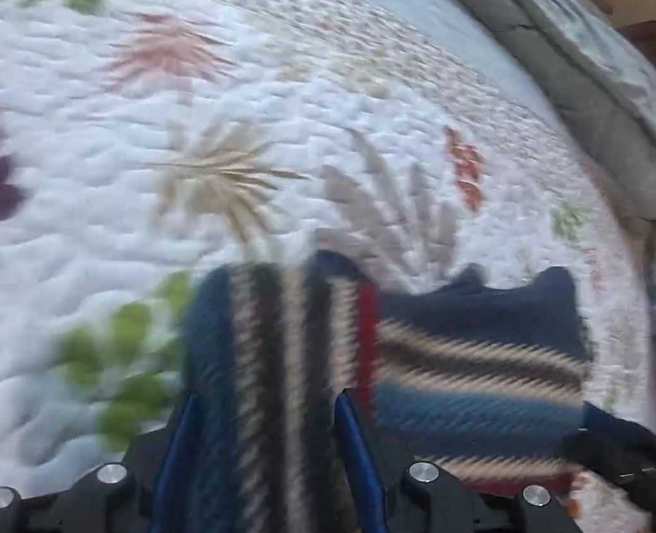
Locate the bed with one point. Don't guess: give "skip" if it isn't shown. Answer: (14, 152)
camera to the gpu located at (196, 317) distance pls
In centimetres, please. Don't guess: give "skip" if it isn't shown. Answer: skip
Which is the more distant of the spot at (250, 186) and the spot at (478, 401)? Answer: The spot at (250, 186).
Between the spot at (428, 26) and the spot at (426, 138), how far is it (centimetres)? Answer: ~26.4cm.
